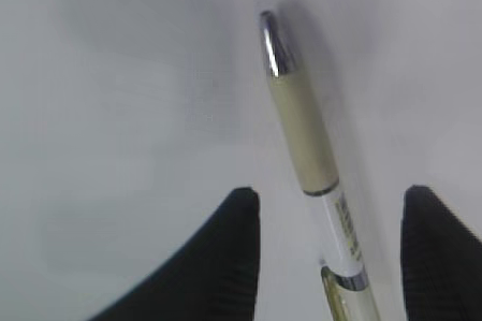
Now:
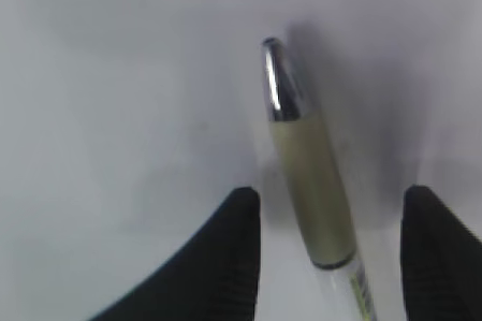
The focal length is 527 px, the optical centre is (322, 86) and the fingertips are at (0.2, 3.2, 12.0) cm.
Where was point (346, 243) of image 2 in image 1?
[330, 174]
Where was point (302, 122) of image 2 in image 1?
[292, 77]
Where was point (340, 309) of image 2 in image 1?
[327, 230]
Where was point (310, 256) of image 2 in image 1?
[300, 184]
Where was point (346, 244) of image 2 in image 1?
[330, 174]
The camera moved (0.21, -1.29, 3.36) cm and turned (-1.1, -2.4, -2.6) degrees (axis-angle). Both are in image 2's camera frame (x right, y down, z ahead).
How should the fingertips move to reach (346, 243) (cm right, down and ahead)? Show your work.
In image 1: (330, 174)
Lens distortion: small
Corrected for the turn = (330, 174) rotated by (1.1, 2.4, 2.6) degrees = (348, 165)
Parallax in y = 165 - 243 = -78 px
Pixels from centre = 165 - 86 = 79 px
Depth = (focal length · move down - pixels from centre · move ahead) / parallax = (527 · (-1.29) - 79 · 3.36) / (-78) = (-679.83 - 265.44) / (-78) = -945.27 / (-78) = 12.1 cm
Right of the camera = (x - centre x) · depth / focal length = (346 - 322) · 12.1 / 527 = 0.6 cm
Down from the camera = (y - centre y) · depth / focal length = (243 - 86) · 12.1 / 527 = 3.6 cm
From the fingertips = (right, down, depth) - fingertips = (0.6, 3.6, 12.1) - (0.2, 3.2, 12.0) = (0.4, 0.4, 0.1) cm
Would closing now pinch that exact spot? yes
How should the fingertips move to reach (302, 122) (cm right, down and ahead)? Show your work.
In image 1: (292, 77)
Lens distortion: small
Corrected for the turn = (292, 77) rotated by (1.1, 2.4, 2.6) degrees = (315, 66)
Parallax in y = 66 - 122 = -56 px
Pixels from centre = 66 - 86 = -20 px
Depth = (focal length · move down - pixels from centre · move ahead) / parallax = (527 · (-1.29) - (-20) · 3.36) / (-56) = (-679.83 - (-67.2)) / (-56) = -612.63 / (-56) = 10.9 cm
Right of the camera = (x - centre x) · depth / focal length = (302 - 322) · 10.9 / 527 = -0.4 cm
Down from the camera = (y - centre y) · depth / focal length = (122 - 86) · 10.9 / 527 = 0.7 cm
From the fingertips = (right, down, depth) - fingertips = (-0.4, 0.7, 10.9) - (0.2, 3.2, 12.0) = (-0.6, -2.5, -1.1) cm
Would closing now pinch that exact spot? no
